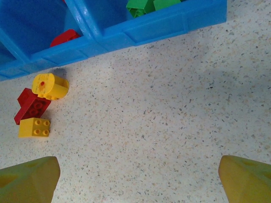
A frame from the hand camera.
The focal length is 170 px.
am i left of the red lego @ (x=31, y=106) nope
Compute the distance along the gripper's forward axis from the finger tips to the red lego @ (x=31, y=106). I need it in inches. approx. 8 inches
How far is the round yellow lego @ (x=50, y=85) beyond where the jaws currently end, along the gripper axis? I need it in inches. approx. 8 inches
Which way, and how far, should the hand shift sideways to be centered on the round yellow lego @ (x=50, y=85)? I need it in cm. 15 centimetres to the left
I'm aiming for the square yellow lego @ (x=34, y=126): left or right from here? left
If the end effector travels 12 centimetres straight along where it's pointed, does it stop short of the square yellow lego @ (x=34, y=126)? yep
